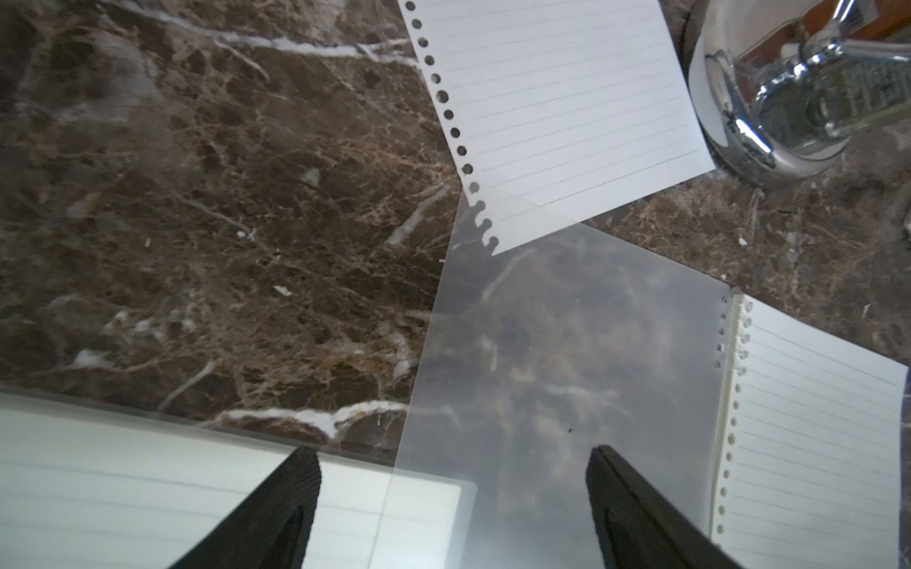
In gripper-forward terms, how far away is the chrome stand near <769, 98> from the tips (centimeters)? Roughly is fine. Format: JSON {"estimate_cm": 18}
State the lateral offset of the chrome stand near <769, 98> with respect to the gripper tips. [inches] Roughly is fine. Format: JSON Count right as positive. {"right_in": 9}
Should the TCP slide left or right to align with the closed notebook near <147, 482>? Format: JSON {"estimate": "left"}
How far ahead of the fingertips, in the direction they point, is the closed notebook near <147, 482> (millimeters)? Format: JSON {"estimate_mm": 11}
